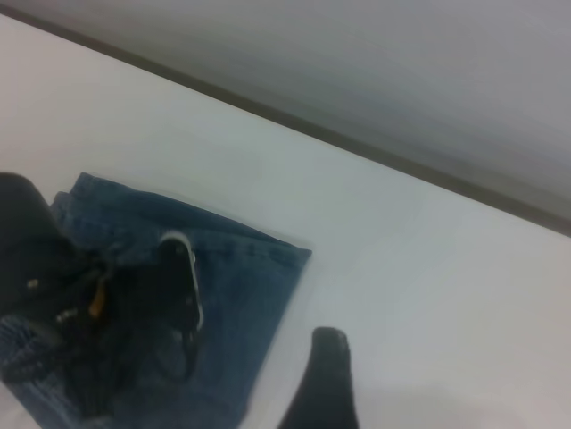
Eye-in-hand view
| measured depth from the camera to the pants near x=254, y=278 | 56.2 centimetres |
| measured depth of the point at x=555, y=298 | 56.4 centimetres |
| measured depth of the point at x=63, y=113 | 65.3 centimetres |
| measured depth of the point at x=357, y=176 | 61.8 centimetres |
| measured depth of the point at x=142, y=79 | 67.2 centimetres |
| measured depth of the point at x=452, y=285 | 57.0 centimetres |
